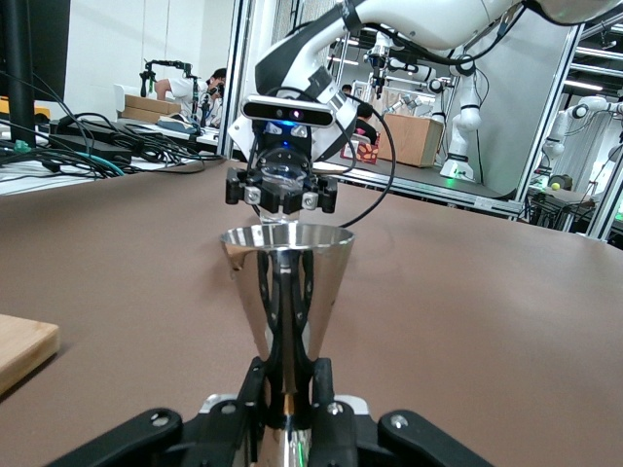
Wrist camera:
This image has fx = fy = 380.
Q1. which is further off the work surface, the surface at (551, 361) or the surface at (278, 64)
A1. the surface at (278, 64)

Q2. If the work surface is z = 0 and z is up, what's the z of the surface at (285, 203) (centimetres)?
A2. 8.3cm

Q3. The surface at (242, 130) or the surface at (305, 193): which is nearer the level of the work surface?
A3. the surface at (305, 193)

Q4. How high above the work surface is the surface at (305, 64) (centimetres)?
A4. 24.2cm

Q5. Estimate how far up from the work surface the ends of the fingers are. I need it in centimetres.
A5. 6.4cm

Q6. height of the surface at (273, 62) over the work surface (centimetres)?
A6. 23.7cm

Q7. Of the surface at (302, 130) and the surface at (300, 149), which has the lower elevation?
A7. the surface at (300, 149)

